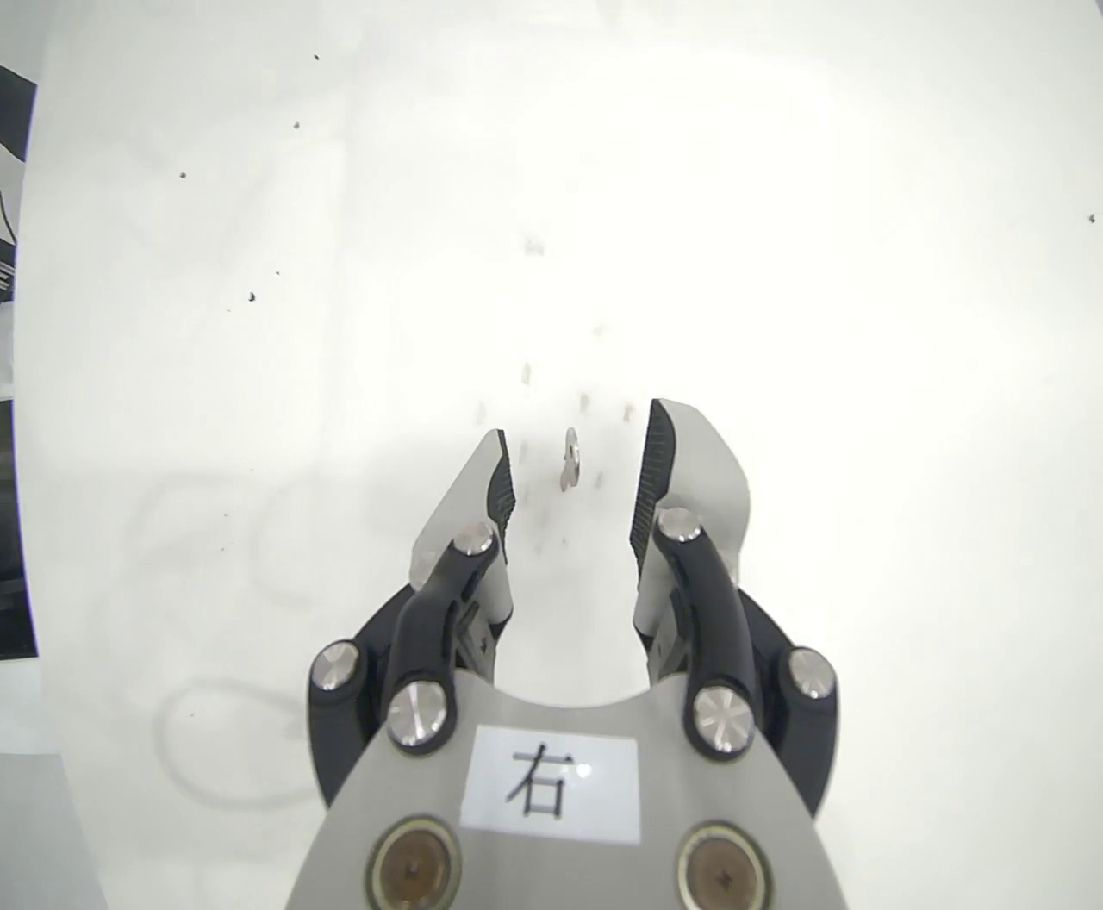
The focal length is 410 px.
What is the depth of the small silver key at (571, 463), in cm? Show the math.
Physical size ≈ 2.2 cm
Edges: (568, 488), (575, 431)
Size in pixels = √((575 - 568)² + (488 - 431)²) = 57 px
Depth = focal length × physical size / size in pixels = 410 × 2.2 / 57 = 15.8 cm
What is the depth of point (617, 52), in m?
0.163
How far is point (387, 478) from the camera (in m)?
0.156
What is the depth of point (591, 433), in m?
0.155
